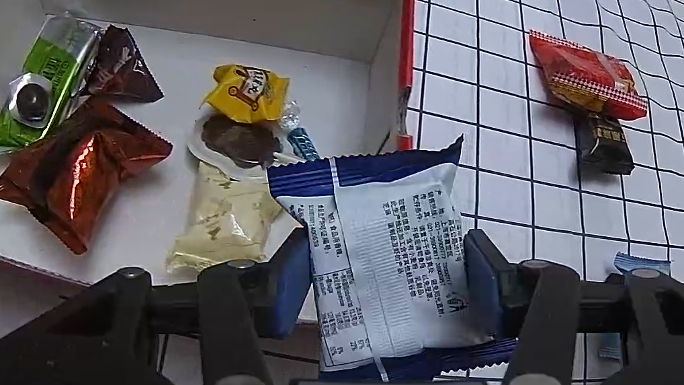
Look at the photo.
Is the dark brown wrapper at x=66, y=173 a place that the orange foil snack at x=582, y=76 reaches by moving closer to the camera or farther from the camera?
Closer
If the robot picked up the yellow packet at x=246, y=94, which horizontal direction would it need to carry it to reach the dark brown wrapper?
Left
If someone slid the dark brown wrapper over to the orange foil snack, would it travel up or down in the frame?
Up
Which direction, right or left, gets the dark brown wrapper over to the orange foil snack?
Right
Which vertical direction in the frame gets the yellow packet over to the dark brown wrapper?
Down
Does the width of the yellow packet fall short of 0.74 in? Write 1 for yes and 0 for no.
0
